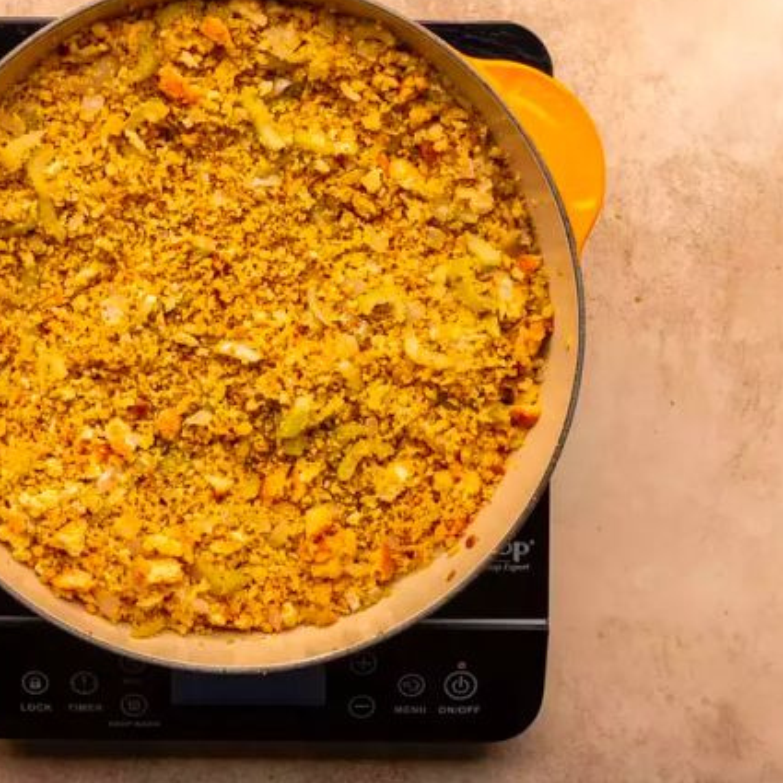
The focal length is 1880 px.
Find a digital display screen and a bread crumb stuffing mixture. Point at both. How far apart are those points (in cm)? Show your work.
Digital display screen: at (251, 688), depth ≈ 91.3 cm
Bread crumb stuffing mixture: at (229, 315), depth ≈ 83.6 cm
Offset across the image ≈ 18.2 cm
Depth offset = 91.3 - 83.6 = 7.7 cm
Straight-line distance = √(offset across the image² + depth offset²) = √(18.2² + 7.7²) = 19.8 cm
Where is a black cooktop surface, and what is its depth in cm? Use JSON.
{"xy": [297, 704], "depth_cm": 91.6}
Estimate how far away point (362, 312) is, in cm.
83.2
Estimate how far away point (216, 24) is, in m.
0.83
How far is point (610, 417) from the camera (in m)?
0.95
